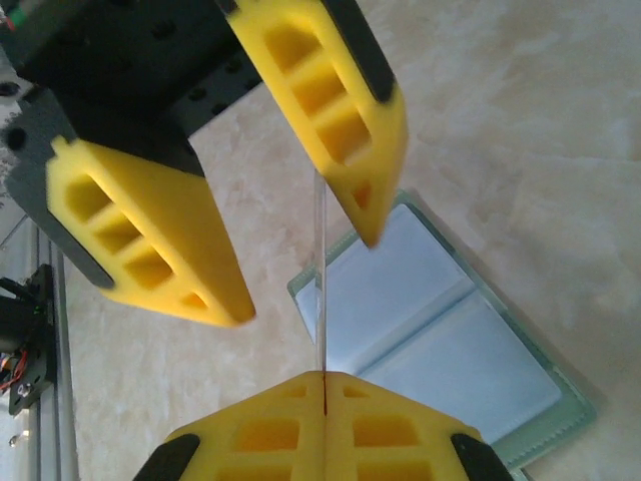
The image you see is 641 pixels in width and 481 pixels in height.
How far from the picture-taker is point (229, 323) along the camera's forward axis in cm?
10.8

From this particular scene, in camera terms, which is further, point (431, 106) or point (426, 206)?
point (431, 106)

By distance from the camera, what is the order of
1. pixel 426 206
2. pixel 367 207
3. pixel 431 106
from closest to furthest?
pixel 367 207, pixel 426 206, pixel 431 106

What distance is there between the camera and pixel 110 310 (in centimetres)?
41.0

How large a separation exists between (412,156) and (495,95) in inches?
2.53

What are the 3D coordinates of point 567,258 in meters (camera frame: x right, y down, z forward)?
(0.122, 0.007, 0.193)

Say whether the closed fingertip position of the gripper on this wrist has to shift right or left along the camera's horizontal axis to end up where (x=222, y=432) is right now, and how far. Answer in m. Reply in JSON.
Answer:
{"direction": "left", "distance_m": 0.017}

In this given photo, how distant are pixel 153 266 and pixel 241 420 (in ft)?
0.19

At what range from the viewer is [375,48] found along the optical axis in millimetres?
87

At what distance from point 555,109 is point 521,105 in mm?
20

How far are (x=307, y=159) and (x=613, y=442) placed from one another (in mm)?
264

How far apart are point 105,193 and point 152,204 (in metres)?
0.01

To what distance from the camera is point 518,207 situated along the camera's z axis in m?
0.22

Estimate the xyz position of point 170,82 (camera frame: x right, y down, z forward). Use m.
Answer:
(-0.047, -0.051, 0.123)

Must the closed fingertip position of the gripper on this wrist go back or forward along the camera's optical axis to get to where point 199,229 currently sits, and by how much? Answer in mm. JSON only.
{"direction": "forward", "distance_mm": 28}

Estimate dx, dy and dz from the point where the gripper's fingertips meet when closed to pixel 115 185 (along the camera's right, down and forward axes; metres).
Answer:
(-0.051, -0.050, 0.004)

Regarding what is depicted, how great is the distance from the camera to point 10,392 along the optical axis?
1.473 feet

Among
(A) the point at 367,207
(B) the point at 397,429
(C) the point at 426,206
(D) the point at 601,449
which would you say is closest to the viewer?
(B) the point at 397,429

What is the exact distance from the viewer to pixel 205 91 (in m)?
0.14

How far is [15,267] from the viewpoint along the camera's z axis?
62.0cm

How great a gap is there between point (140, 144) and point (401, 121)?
0.08 metres

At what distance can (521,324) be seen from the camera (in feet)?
0.62

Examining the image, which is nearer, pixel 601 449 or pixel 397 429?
pixel 397 429

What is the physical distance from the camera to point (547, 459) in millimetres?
166

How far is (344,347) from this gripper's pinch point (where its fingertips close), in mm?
136

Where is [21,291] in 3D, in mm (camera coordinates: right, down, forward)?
(-387, 60, 504)
